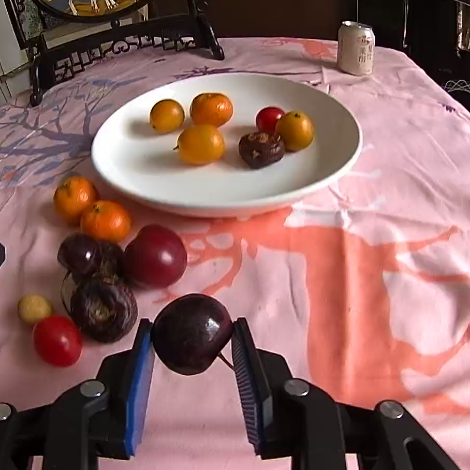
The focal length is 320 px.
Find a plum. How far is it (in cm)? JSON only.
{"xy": [192, 329], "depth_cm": 10.8}
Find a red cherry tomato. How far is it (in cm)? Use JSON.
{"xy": [57, 340], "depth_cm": 16.4}
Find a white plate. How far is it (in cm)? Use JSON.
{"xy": [137, 161], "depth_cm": 30.0}
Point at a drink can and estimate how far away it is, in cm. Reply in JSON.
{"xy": [356, 39], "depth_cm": 38.4}
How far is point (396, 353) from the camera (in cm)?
15.0
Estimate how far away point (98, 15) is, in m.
0.48
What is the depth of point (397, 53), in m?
0.52
